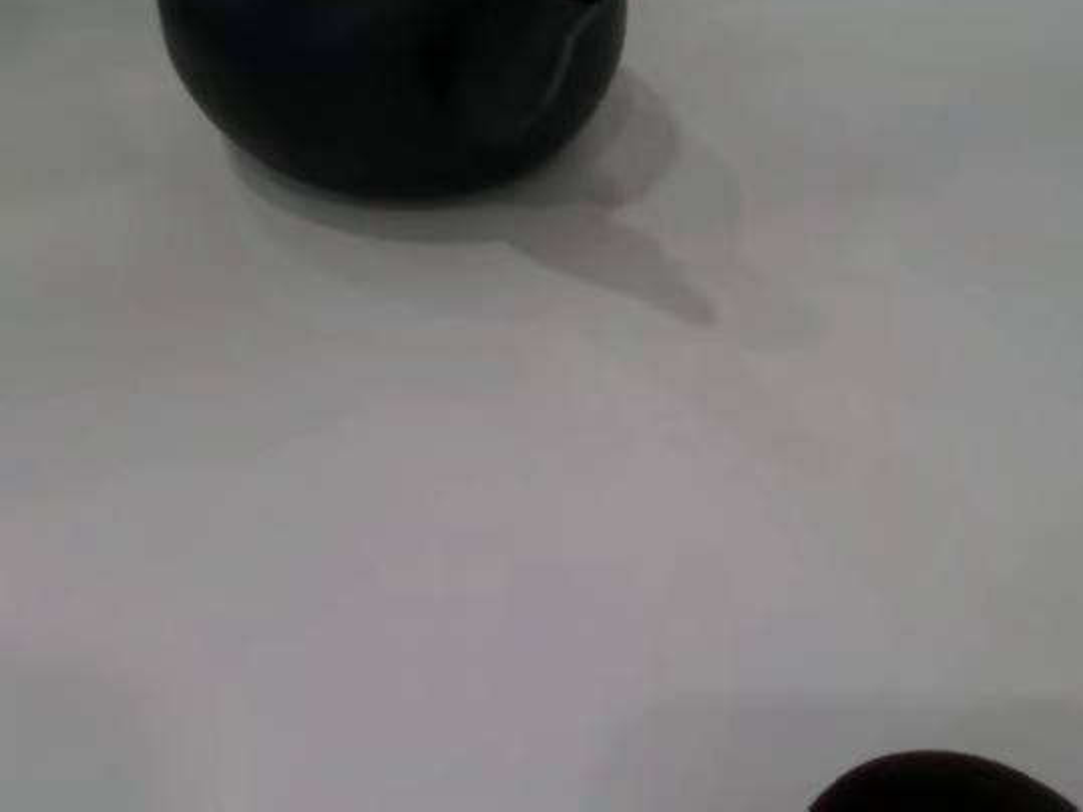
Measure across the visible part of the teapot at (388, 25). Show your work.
Actual size ≈ 12.4 cm
Endpoints: (163, 25), (625, 25)
Size in the image = 625 - 163 = 462 px
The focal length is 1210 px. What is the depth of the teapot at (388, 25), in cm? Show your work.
Depth = focal length * actual size / size in the image = 1210 * 12.4 / 462 = 32.5 cm
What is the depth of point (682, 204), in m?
0.353
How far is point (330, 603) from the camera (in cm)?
23.6
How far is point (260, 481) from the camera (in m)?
0.260
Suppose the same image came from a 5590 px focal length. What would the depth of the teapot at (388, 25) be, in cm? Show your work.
Depth = focal length * actual size / size in the image = 5590 * 12.4 / 462 = 150.0 cm
